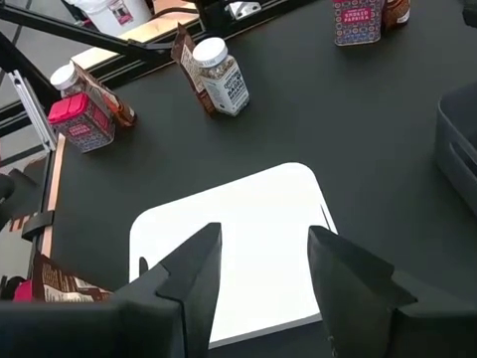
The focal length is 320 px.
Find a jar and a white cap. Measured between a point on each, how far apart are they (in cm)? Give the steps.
Jar: at (221, 75), depth ≈ 42.6 cm
White cap: at (210, 51), depth ≈ 41.6 cm
Offset in the image plane ≈ 3.1 cm
Depth offset = 42.6 − 41.6 = 1.0 cm
Straight-line distance = √(offset in the image plane² + depth offset²) = √(3.1² + 1.0²) = 3.3 cm
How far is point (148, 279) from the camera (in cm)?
6.6
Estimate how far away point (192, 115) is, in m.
0.521
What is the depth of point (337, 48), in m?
0.501
